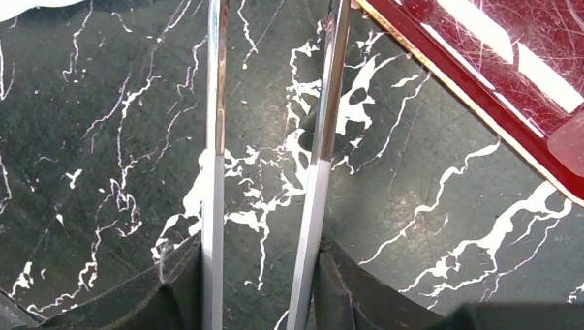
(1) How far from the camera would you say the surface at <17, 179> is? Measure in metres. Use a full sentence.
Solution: The surface at <17, 179> is at a depth of 0.270 metres.
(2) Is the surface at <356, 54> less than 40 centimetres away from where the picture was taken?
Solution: yes
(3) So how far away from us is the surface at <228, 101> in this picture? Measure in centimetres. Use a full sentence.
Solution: From where the picture was taken, the surface at <228, 101> is about 22.1 centimetres away.
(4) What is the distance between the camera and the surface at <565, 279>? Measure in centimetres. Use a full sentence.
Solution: The depth of the surface at <565, 279> is 21.0 centimetres.
